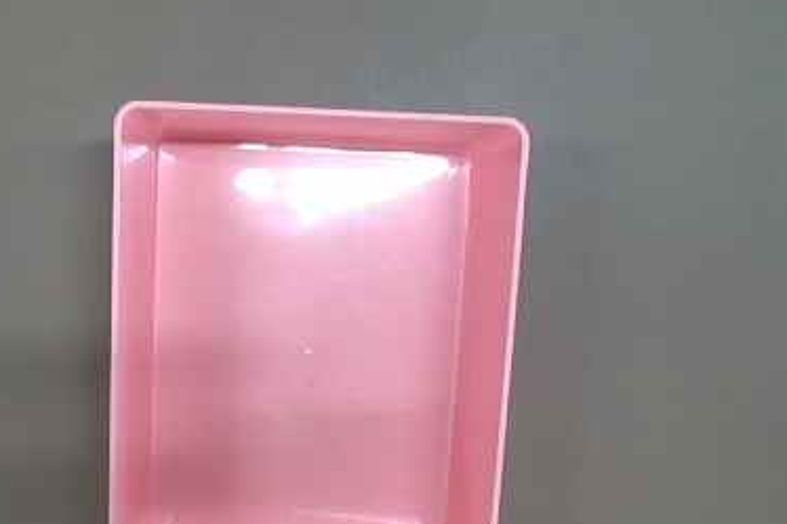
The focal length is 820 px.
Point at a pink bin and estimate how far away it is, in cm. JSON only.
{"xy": [314, 262], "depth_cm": 57.9}
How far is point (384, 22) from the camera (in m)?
0.550
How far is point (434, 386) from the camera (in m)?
0.592
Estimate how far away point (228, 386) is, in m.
0.593
